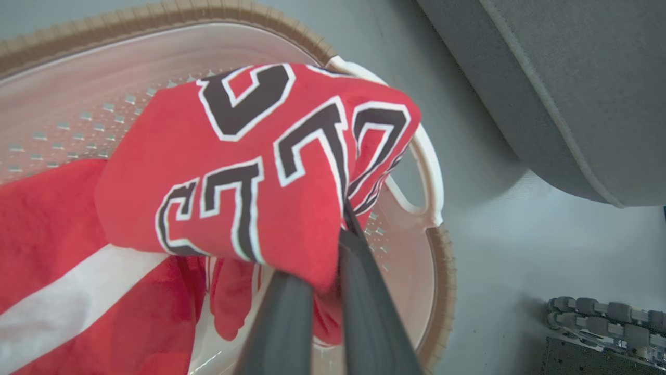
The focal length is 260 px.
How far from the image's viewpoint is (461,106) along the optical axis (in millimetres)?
392

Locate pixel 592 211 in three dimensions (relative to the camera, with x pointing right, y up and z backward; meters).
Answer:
(0.510, -0.062, -0.472)

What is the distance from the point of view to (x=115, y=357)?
0.490 feet

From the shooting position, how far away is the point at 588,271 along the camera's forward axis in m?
0.444

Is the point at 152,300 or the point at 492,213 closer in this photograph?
the point at 152,300

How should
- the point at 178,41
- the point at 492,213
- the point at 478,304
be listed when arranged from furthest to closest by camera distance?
the point at 492,213 → the point at 478,304 → the point at 178,41

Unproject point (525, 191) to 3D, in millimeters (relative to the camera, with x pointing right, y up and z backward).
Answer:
(322, -20, -413)

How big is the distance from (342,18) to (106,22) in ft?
1.040

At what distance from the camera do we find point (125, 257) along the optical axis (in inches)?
6.52

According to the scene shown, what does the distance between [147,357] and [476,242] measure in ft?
1.292

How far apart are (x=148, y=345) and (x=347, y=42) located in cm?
37.7

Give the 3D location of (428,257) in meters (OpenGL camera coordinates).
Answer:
(0.056, -0.044, -0.144)

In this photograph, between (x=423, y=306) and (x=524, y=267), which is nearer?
(x=423, y=306)

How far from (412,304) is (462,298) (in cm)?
25.5

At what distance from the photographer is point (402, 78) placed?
367 mm

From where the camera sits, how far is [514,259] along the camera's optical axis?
1.274 ft

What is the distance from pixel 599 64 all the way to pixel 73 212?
1.399ft

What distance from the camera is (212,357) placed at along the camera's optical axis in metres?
0.203

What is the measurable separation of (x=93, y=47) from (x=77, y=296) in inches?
5.80

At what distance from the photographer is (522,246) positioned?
0.398 metres

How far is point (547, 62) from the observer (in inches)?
9.35

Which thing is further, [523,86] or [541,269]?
[541,269]

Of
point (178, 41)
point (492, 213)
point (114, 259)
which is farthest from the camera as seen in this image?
point (492, 213)
